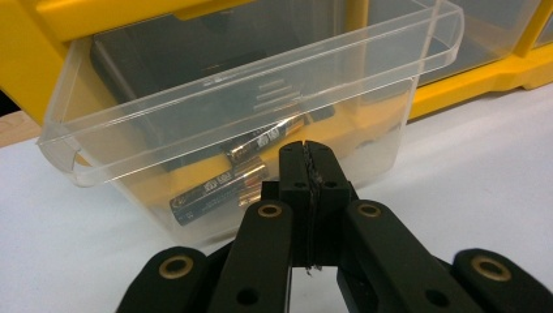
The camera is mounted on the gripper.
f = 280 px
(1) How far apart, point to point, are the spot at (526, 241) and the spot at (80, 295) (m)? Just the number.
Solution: 0.224
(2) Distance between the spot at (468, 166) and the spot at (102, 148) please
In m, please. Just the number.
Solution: 0.184
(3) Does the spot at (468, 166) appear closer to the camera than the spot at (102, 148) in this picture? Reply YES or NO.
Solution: NO.
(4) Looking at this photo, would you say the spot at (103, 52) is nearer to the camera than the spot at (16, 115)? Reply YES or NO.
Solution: YES.
